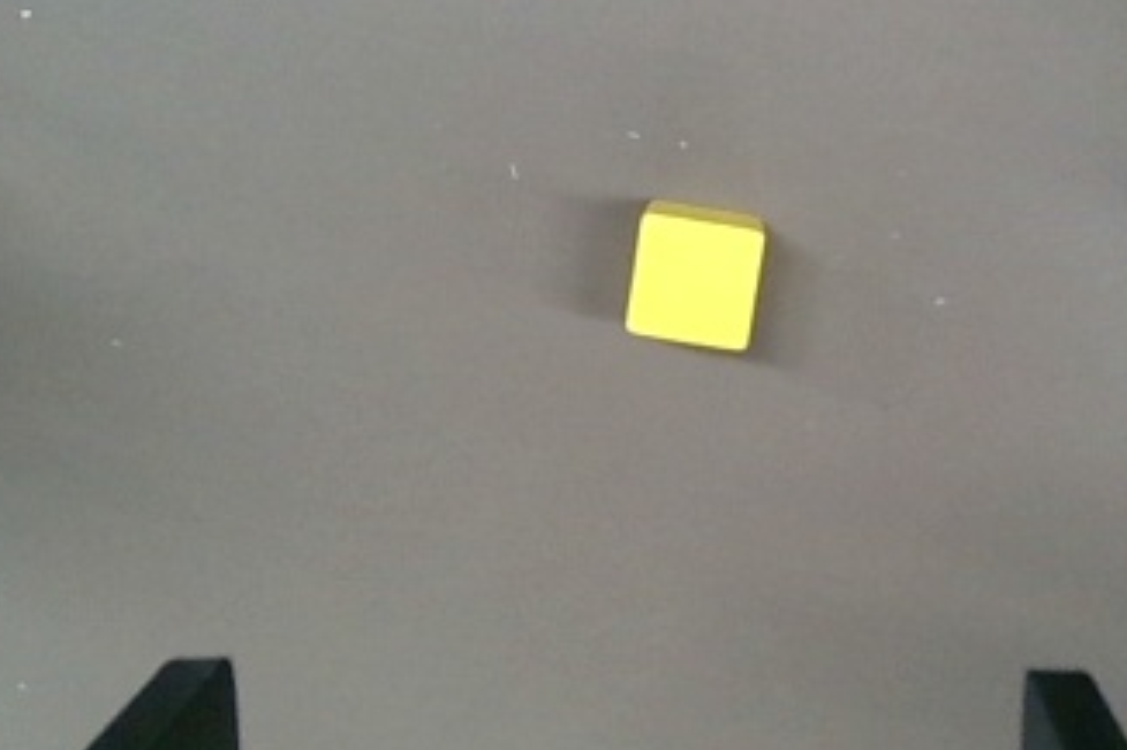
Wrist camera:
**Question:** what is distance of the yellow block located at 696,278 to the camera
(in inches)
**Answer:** About 21.2 in

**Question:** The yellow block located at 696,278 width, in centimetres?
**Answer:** About 5.0 cm

